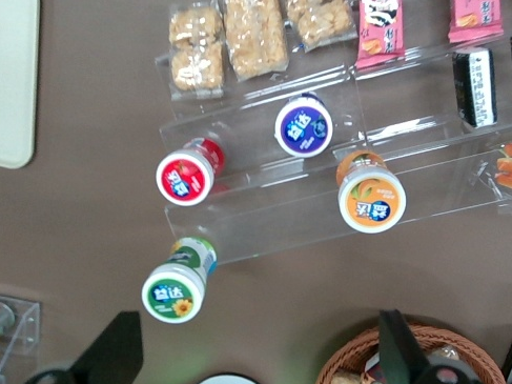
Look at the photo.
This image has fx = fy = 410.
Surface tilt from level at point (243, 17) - 19 degrees
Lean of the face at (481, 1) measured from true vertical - 86 degrees
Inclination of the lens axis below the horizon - 70 degrees
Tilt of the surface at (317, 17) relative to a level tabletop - 23 degrees
